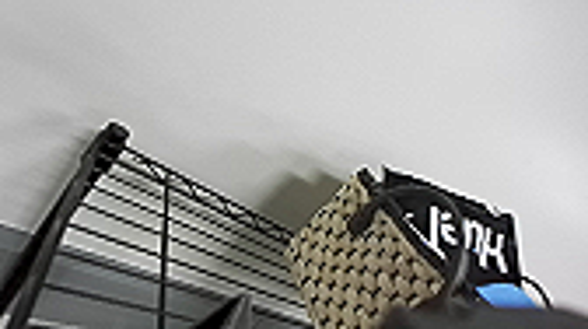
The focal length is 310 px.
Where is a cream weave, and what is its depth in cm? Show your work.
Location: (362, 274)
Edges: (309, 308), (397, 233)
Size in the image = √((397 - 309)² + (308 - 233)²) = 116 px
True size ≈ 14.4 cm
Depth = focal length × true size / size in the image = 310 × 14.4 / 116 = 38.5 cm
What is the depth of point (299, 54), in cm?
47.1
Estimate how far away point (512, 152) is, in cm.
70.3
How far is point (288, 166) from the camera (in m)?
0.56
